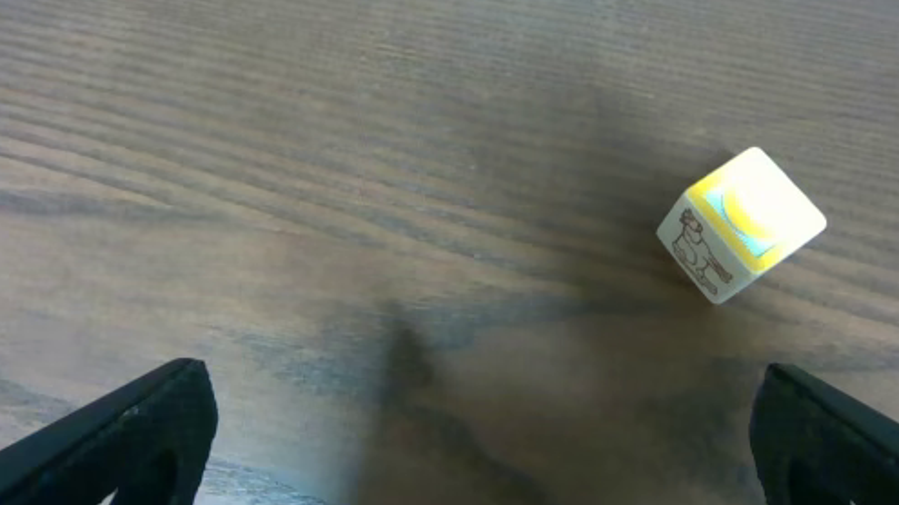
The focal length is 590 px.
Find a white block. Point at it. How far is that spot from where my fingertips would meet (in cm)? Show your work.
Where the fingertips would meet: pixel (472, 393), depth ≈ 9.5 cm
White block: pixel (741, 220), depth ≈ 16.2 cm
Forward = object depth - fingertip depth = 16.2 - 9.5 = 6.7 cm
Right of the fingertips ≈ 7.4 cm
Down from the fingertips ≈ -2.4 cm
Total distance = √(forward² + right² + down²) = √(6.7² + 7.4² + (-2.4)²) = 10.3 cm
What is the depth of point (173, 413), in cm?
8.5
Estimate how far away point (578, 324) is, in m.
0.181
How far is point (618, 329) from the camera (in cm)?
18.1
